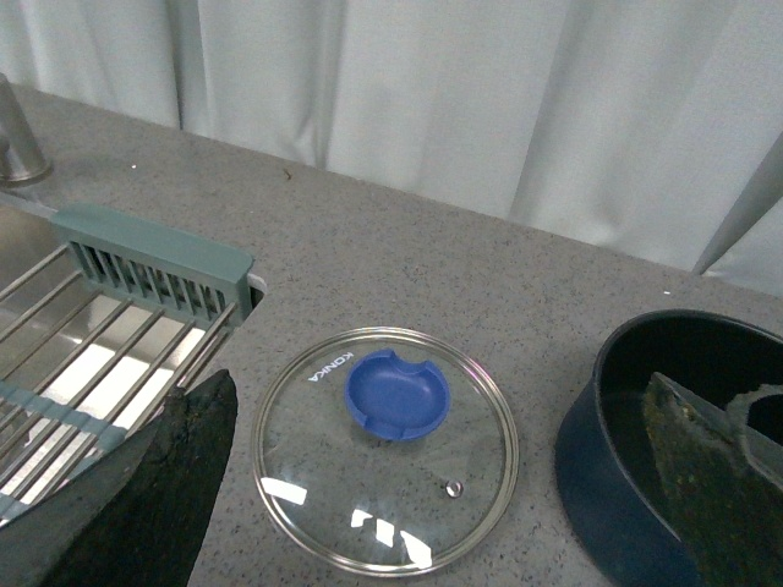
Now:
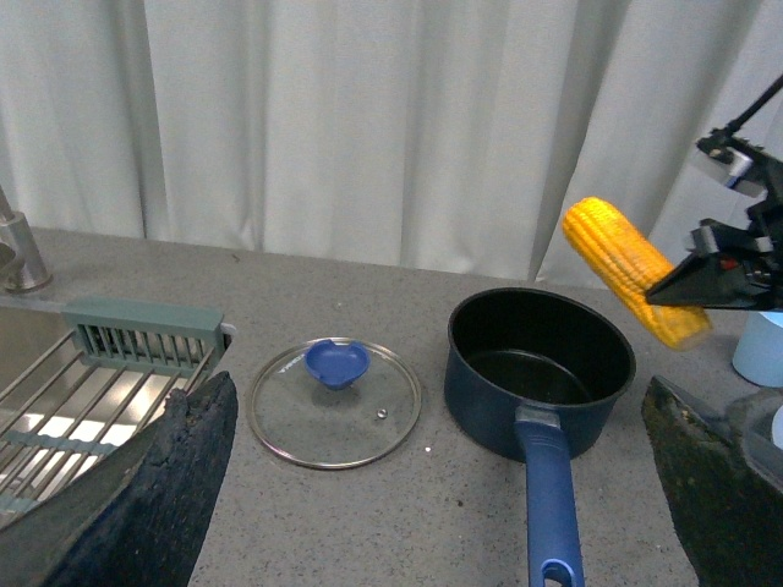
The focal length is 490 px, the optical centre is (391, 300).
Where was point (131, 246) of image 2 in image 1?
[159, 138]
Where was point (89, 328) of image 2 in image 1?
[85, 247]
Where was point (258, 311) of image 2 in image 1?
[302, 261]
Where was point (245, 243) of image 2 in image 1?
[302, 155]
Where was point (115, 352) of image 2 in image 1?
[119, 281]
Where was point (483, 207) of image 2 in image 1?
[661, 156]
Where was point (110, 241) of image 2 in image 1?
[136, 127]
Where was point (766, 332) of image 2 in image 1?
out of view
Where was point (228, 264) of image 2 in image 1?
[275, 182]
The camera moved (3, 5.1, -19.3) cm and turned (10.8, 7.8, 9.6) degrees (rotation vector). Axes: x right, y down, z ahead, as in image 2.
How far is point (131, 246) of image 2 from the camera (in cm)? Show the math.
Same point in image 1: (159, 138)
Lens distortion: small
With the camera's turn undone = (159, 138) rotated by (-10.8, -7.8, -9.6) degrees = (64, 274)
Disparity in x = 64 - 131 = -67 px
Pixels from centre = 64 - 391 = -327 px
Depth = (focal length × move right - pixels from centre × move ahead) / disparity = (490 × 3 - (-327) × (-19.3)) / (-67) = (1470 - 6311.1) / (-67) = -4841.1 / (-67) = 72.3 cm
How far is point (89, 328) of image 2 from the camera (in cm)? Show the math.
Same point in image 1: (85, 247)
Lens distortion: small
With the camera's turn undone = (85, 247) rotated by (-10.8, -7.8, -9.6) degrees = (-17, 402)
Disparity in x = -17 - 89 = -106 px
Pixels from centre = -17 - 391 = -408 px
Depth = (focal length × move right - pixels from centre × move ahead) / disparity = (490 × 3 - (-408) × (-19.3)) / (-106) = (1470 - 7874.4) / (-106) = -6404.4 / (-106) = 60.4 cm
